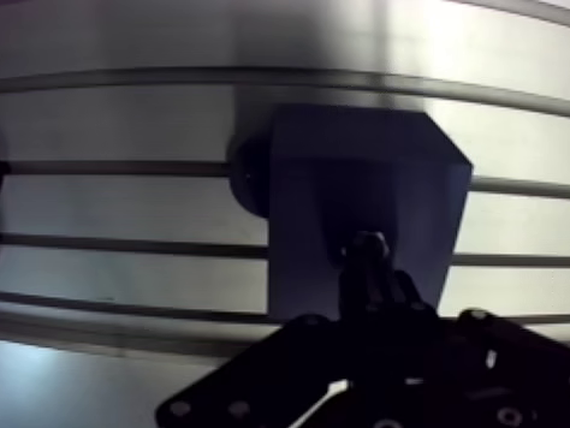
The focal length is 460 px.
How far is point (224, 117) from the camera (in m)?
0.221
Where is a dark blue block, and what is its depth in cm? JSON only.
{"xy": [370, 170], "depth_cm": 16.1}
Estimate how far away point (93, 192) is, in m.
0.243
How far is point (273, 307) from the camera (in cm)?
19.1
